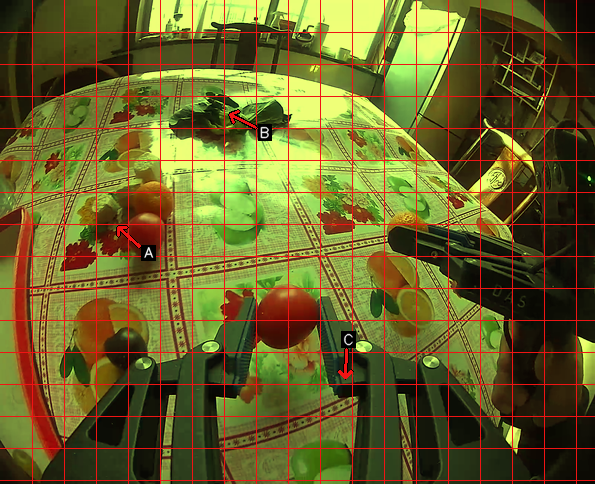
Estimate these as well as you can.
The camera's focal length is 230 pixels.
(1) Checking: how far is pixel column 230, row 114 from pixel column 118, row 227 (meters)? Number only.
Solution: 0.196
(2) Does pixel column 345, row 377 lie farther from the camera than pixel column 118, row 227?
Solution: No
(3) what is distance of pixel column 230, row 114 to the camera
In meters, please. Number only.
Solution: 0.257
